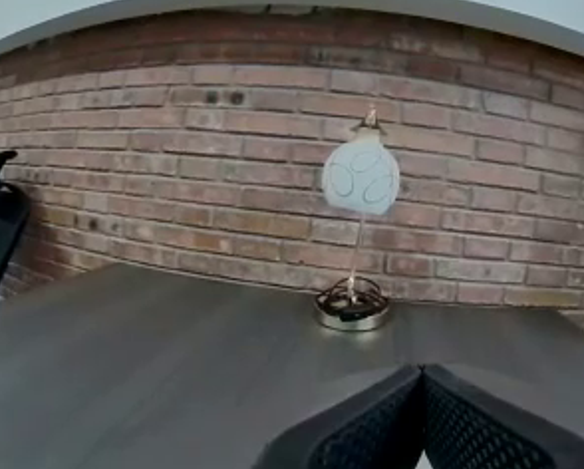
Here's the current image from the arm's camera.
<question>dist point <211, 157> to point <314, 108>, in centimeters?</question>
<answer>29 cm.</answer>
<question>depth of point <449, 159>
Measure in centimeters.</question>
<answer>60 cm.</answer>
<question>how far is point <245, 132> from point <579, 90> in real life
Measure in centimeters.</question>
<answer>85 cm.</answer>
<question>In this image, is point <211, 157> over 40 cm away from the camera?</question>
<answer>Yes.</answer>
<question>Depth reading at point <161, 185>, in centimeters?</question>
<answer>85 cm.</answer>
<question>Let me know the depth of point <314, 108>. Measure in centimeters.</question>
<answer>69 cm.</answer>
